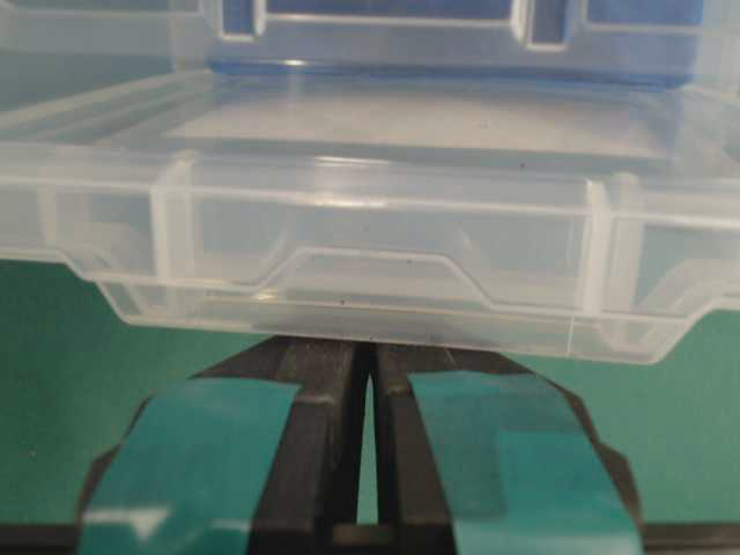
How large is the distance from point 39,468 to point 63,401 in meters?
0.039

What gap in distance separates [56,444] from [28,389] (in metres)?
0.029

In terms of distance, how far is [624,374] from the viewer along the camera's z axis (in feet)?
0.935

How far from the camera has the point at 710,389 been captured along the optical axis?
0.924 ft

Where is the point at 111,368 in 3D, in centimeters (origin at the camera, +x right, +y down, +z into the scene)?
(-10.7, 4.2, 31.9)

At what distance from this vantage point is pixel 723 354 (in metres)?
0.277

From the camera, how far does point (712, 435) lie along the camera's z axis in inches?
11.28

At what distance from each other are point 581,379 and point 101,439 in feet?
0.690

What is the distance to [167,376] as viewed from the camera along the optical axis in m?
0.317

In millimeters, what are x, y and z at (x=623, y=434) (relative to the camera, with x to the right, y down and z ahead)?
(106, 64, 292)

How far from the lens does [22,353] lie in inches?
12.73

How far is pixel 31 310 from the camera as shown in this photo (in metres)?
0.317

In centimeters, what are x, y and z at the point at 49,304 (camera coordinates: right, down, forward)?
(-13.2, 1.4, 31.5)

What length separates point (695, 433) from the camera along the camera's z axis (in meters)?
0.287

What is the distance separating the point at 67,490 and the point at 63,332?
8.0 centimetres

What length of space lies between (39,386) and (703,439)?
0.281 meters

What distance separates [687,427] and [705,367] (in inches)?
1.02

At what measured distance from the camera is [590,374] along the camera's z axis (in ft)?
0.942
